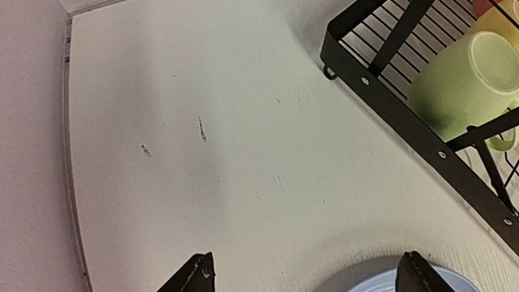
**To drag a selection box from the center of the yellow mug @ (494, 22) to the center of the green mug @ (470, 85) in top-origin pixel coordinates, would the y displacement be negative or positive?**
positive

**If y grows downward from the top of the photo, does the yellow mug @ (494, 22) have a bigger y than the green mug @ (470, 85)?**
no

